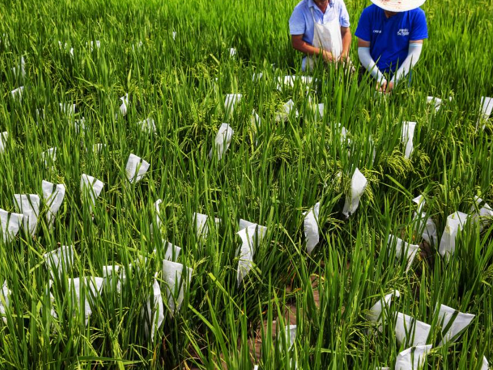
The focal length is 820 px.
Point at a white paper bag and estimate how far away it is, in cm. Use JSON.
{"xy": [174, 284], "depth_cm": 342.3}
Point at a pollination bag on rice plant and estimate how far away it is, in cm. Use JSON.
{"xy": [153, 311], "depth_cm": 338.5}
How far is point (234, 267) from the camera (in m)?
3.612
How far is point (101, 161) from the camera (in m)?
4.227
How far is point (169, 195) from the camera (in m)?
3.920
